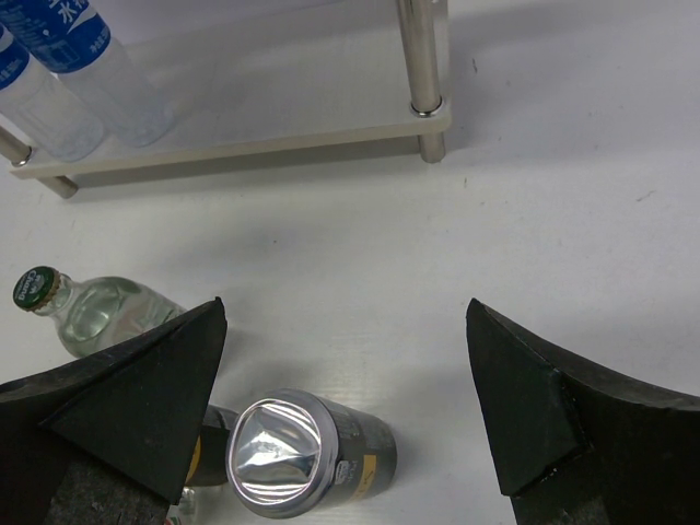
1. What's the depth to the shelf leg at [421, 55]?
32.2 centimeters.
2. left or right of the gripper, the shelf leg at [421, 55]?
Right.
